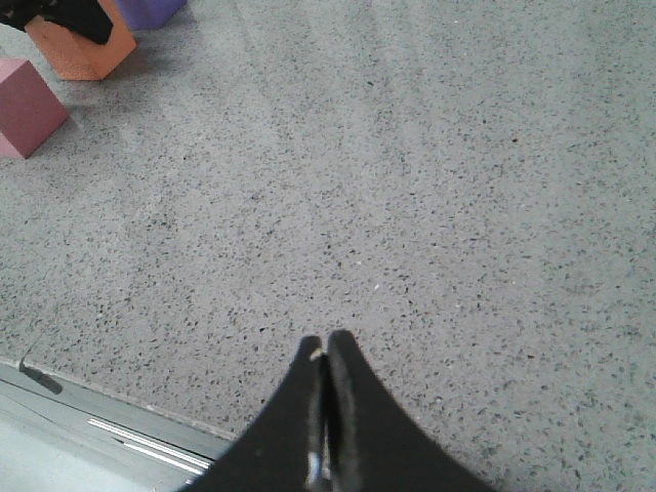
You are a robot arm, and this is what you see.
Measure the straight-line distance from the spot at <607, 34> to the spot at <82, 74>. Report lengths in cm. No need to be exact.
I get 46 centimetres.
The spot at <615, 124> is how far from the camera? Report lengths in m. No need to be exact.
About 0.28 metres from the camera.
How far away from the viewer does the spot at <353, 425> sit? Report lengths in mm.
Around 77 millimetres.
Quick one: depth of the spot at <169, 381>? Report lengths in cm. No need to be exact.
25 centimetres from the camera.
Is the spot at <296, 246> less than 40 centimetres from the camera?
Yes.
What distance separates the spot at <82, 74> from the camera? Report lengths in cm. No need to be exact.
Estimated at 50 centimetres.
